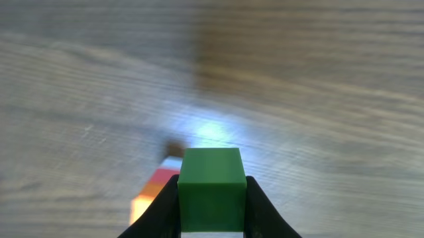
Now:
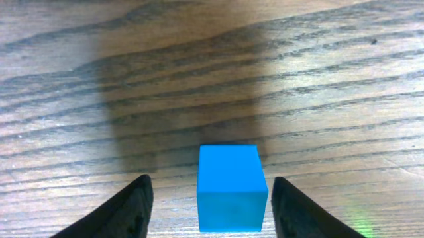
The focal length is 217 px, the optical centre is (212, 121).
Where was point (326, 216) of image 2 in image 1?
on the gripper
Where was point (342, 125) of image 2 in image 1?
out of view
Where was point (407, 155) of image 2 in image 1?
out of view
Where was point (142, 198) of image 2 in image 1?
on the gripper
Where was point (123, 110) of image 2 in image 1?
out of view
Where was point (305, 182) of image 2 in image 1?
out of view
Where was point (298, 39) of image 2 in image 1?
out of view
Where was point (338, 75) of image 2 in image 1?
out of view
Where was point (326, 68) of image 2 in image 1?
out of view
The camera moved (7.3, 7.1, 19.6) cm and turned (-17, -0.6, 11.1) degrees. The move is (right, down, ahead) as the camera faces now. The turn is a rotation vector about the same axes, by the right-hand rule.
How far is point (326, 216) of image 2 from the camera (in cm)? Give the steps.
In image 1: it moves with the camera, so can't triangulate
Estimated depth ≈ 6.3 cm
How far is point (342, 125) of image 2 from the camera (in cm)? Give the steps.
In image 1: out of view, so can't triangulate
Estimated depth ≈ 9.2 cm
